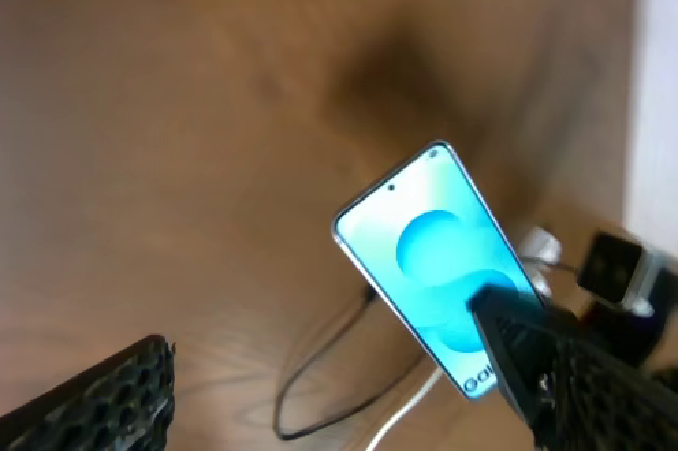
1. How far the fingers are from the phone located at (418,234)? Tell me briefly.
Estimated at 12.7 cm.
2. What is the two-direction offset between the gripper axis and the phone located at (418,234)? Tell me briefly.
It's 2.8 cm right and 3.6 cm down.
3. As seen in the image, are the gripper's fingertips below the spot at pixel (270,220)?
Yes.
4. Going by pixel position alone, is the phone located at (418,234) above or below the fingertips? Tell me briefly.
In the image, the phone located at (418,234) is above the fingertips.
